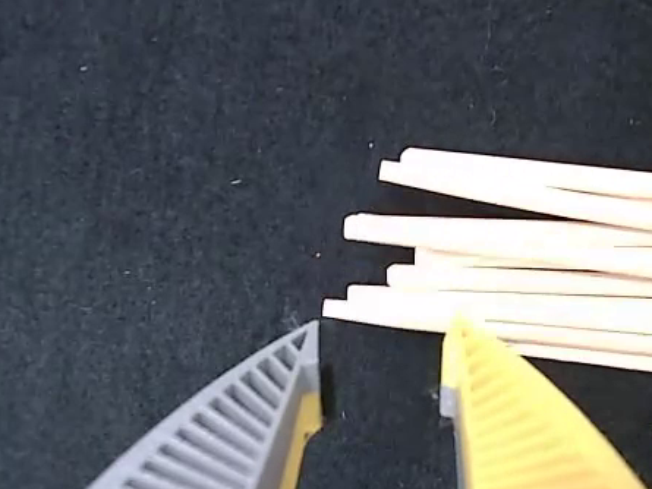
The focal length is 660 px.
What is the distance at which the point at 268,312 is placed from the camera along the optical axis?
6.27 inches

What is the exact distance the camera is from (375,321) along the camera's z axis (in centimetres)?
15.4

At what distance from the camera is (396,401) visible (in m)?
0.159

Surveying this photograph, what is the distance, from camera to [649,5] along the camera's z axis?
14.4 cm

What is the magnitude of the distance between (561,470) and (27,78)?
0.462 feet

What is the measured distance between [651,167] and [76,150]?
0.433 feet

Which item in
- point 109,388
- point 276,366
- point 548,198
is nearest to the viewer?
point 276,366

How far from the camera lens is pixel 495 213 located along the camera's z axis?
151 millimetres

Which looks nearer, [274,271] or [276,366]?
[276,366]

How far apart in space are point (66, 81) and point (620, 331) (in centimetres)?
13.9

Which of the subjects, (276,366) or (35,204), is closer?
(276,366)

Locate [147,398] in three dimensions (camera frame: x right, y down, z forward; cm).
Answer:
(-4.3, 3.7, 16.5)

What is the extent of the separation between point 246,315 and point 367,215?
0.123ft

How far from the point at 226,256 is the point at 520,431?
0.087 m

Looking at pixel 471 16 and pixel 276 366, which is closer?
pixel 276 366

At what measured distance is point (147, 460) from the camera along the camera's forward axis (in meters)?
0.096

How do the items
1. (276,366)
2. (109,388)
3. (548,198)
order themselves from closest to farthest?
(276,366)
(548,198)
(109,388)

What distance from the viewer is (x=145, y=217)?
159 mm

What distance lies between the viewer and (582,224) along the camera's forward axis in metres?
0.147

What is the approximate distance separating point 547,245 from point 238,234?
0.233ft

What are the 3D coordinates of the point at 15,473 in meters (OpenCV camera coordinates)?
(-0.076, 0.057, 0.170)

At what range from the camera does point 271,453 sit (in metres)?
0.099

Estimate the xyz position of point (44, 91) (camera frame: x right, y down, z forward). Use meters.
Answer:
(-0.065, -0.035, 0.158)
